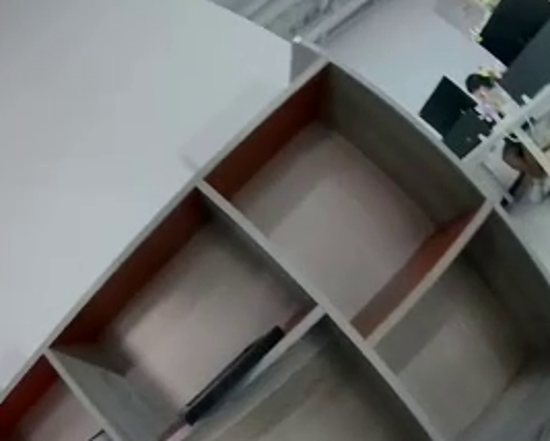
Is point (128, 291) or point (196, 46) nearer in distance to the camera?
point (128, 291)

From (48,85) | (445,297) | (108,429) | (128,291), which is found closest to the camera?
(108,429)

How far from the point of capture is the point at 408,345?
1.506 ft

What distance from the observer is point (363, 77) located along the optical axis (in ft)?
1.399

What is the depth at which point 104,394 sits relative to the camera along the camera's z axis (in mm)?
327

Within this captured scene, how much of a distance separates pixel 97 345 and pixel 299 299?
33.0 cm

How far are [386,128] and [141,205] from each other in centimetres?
38.4

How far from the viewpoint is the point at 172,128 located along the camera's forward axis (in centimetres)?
54.3

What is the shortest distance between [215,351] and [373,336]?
23.3cm

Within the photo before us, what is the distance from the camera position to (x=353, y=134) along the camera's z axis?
20.49 inches

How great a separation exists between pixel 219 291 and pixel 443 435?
1.411ft

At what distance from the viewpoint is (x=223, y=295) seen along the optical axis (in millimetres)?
463

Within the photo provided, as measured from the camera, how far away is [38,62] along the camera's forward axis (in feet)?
1.985

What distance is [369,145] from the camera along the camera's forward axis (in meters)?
0.510

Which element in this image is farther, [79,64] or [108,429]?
[79,64]

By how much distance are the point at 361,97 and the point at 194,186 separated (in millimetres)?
252

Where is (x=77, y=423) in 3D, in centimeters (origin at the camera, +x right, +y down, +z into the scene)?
(-32.9, 34.1, 38.1)

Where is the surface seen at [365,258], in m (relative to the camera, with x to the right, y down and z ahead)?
(0.137, 0.053, 0.491)

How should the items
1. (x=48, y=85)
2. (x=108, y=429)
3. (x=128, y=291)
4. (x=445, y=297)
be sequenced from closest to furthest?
(x=108, y=429), (x=128, y=291), (x=445, y=297), (x=48, y=85)

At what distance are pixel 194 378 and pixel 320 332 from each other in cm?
20.4

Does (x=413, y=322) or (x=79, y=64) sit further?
(x=79, y=64)

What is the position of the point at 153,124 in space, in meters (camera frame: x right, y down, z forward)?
(-0.204, -0.180, 0.545)

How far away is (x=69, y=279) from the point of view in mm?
459
